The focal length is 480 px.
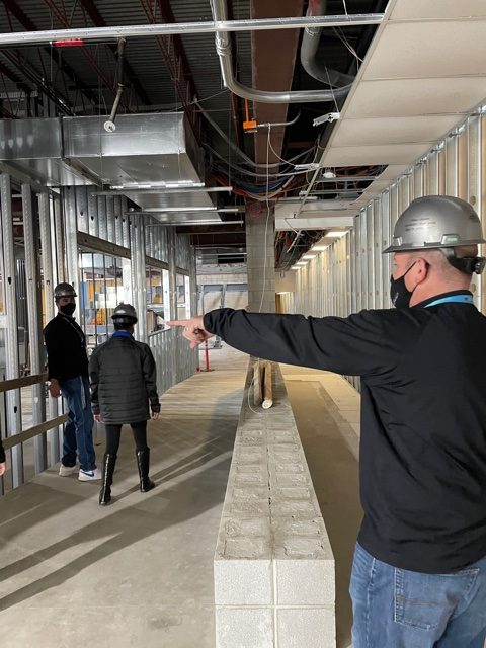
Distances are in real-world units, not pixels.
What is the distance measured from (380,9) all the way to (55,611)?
381 centimetres

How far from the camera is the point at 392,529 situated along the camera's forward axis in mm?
1187

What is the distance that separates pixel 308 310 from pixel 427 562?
1489 cm

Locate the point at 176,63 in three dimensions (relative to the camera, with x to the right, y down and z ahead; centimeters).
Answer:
(-56, -221, 410)

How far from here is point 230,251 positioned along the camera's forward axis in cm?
1442

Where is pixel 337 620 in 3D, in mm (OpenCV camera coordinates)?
(457, 1430, 2332)

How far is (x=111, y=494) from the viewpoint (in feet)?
13.2

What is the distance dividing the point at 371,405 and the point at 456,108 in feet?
9.06

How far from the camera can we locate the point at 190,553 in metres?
3.08

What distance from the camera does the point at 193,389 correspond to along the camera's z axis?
30.3ft

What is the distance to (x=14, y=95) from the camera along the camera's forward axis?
197 inches

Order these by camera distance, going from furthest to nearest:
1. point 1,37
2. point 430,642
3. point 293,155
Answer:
1. point 293,155
2. point 1,37
3. point 430,642

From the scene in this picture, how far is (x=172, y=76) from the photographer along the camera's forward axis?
4250 millimetres

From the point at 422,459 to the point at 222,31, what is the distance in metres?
2.15

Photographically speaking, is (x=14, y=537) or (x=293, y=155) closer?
(x=14, y=537)

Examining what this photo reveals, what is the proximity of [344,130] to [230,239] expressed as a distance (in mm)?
8266

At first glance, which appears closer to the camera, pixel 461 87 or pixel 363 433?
pixel 363 433

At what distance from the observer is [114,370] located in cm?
383

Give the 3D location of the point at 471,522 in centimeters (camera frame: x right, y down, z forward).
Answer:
(55, 48, 116)

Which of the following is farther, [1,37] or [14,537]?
[14,537]

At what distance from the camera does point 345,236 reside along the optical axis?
8875 millimetres

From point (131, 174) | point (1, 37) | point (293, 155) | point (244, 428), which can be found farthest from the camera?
point (293, 155)

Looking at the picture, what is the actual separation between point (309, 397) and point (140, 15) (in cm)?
543
